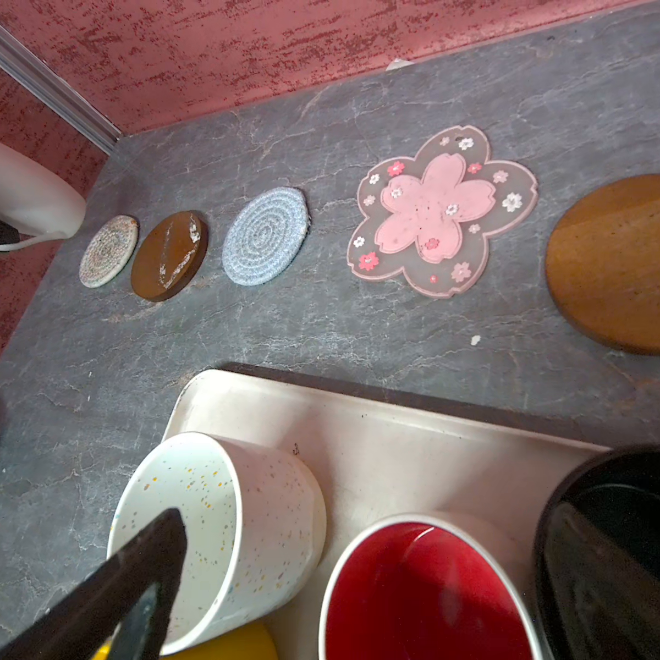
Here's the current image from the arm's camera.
**A hand sweeping in sideways from the right side of the frame would come level with which one first, the speckled cup at 216,515 or the red-lined cup at 423,589?**
the red-lined cup

**Suppose the robot picks up the red-lined cup at 423,589, then the speckled cup at 216,515. Which way does its hand move between the picks, right or left?**
left

